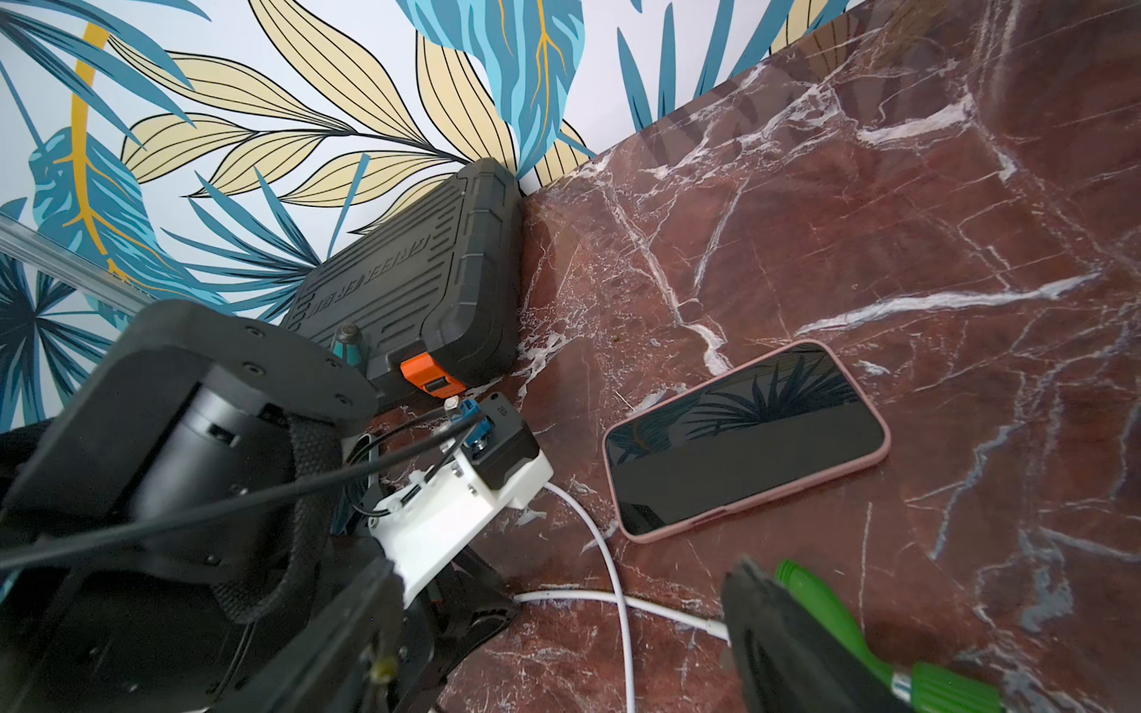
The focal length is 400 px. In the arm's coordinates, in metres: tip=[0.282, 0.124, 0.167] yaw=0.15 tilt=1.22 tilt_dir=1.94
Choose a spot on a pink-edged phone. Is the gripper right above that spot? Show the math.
Pink-edged phone: at (778, 426)
Spot straight below the gripper: (722, 650)
Offset right in the picture ~ 0.058 m
Offset up in the picture ~ 0.093 m
Picture right, in the arm's axes = (cos(yaw), sin(yaw)) = (cos(0.15), sin(0.15)) = (0.989, 0.149)
Picture up, in the arm's axes = (-sin(yaw), cos(yaw)) = (-0.149, 0.989)
Move = offset right * picture right + offset up * picture up = 0.058 * (0.989, 0.149) + 0.093 * (-0.149, 0.989) = (0.044, 0.101) m
New position = tip + move = (0.282, 0.124) + (0.044, 0.101) = (0.326, 0.225) m
Length of the move = sqrt(0.044**2 + 0.101**2) = 0.110 m
Lined up (within 0.02 m)? 0.110 >= 0.02, so no
